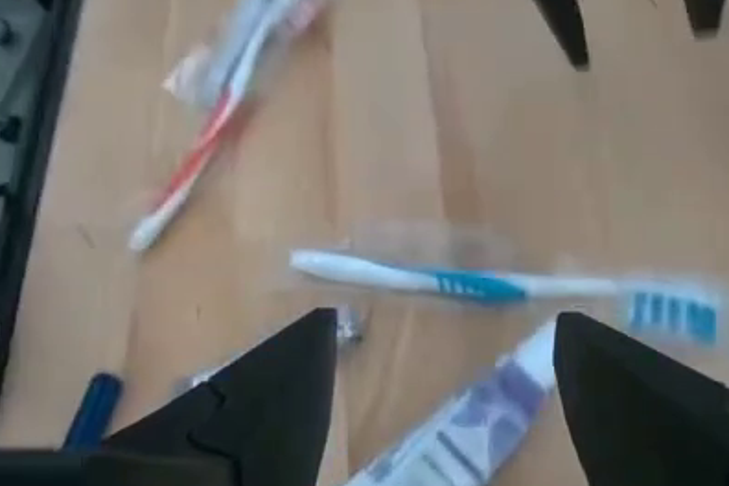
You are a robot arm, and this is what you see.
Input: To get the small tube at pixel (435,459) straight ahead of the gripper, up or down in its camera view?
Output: down
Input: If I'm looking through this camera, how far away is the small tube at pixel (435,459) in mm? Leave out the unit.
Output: 195
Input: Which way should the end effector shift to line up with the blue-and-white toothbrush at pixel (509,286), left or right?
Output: right
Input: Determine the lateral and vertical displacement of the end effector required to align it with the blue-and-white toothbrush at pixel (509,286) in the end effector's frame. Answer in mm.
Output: 28 right / 40 down
